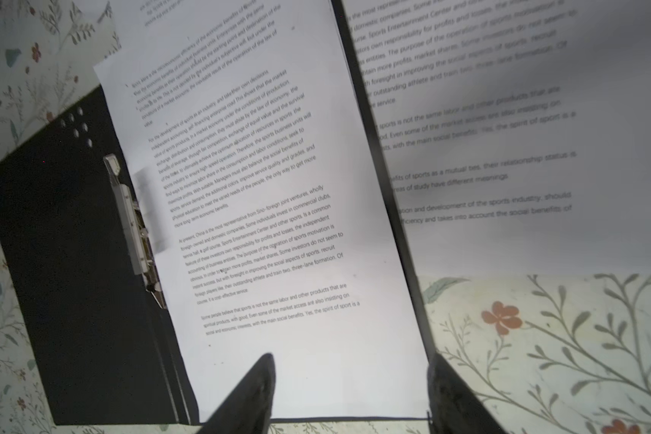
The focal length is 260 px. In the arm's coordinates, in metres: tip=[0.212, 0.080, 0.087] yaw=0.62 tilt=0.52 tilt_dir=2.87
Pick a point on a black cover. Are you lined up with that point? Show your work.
Black cover: at (100, 328)
Going straight down, the gripper lands at: (390, 296)
Gap right in the image: about -0.311 m
Gap up in the image: about -0.068 m
Image right, in the arm's axes = (cos(yaw), sin(yaw)) = (cos(0.62), sin(0.62)) = (0.814, 0.581)
Image up, in the arm's axes = (-sin(yaw), cos(yaw)) = (-0.581, 0.814)
Move = gap right * image right + gap up * image up = -0.311 * (0.814, 0.581) + (-0.068) * (-0.581, 0.814) = (-0.214, -0.236) m
Goal = tip + move = (0.212, 0.080) + (-0.214, -0.236) = (-0.002, -0.156) m
Distance to move = sqrt((-0.214)^2 + (-0.236)^2) = 0.319 m
Lined up (within 0.02 m)? 0.319 >= 0.02, so no
